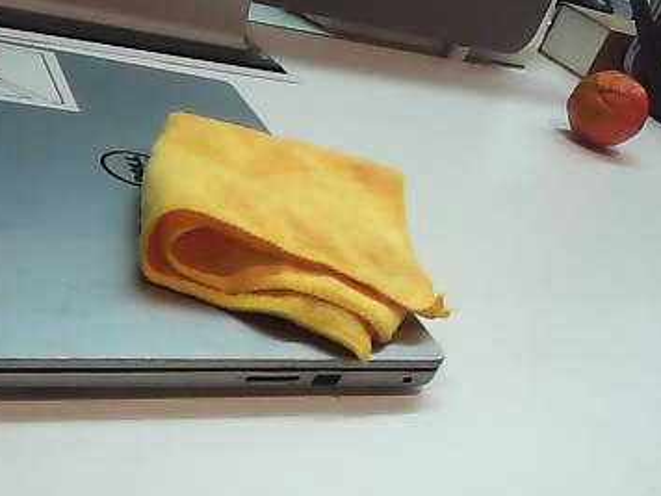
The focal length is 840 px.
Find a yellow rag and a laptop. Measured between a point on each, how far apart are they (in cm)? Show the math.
Yellow rag: at (260, 221), depth ≈ 37.9 cm
Laptop: at (28, 136), depth ≈ 44.8 cm
Difference in the image plane ≈ 13.5 cm
Depth difference = 44.8 - 37.9 = 6.9 cm
Straight-line distance = √(difference in the image plane² + depth difference²) = √(13.5² + 6.9²) = 15.2 cm
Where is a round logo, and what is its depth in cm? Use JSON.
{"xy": [125, 166], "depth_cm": 45.7}
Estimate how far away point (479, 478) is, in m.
0.367
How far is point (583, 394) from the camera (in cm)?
45.7
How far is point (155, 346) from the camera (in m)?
0.337
